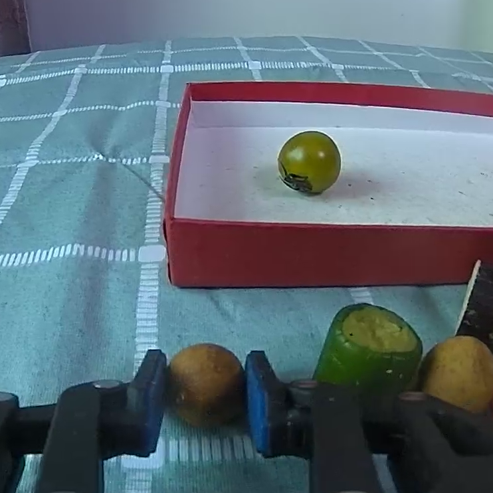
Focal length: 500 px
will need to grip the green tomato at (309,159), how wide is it 1.4 in
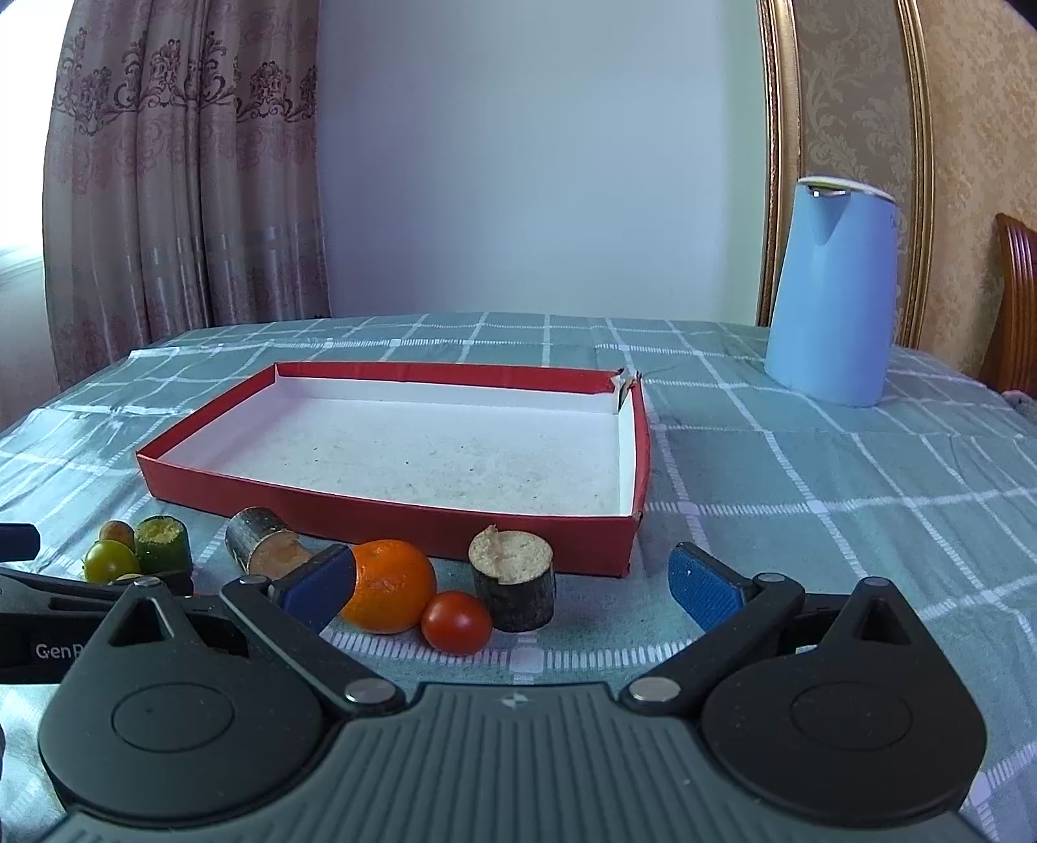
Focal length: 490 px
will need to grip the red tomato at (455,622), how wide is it 1.1 in
